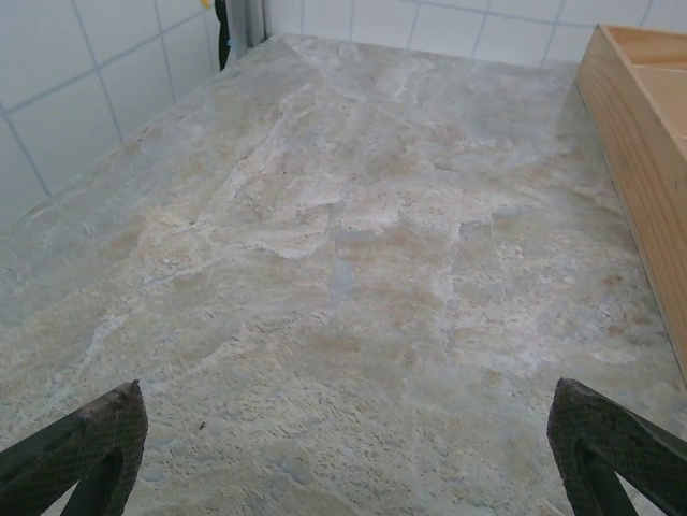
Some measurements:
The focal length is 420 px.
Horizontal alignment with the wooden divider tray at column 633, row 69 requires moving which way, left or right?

right

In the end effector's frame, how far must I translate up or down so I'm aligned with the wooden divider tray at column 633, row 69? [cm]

up: 5.7

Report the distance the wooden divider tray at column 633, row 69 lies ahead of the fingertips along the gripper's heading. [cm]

25.5

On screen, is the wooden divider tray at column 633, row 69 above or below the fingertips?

above

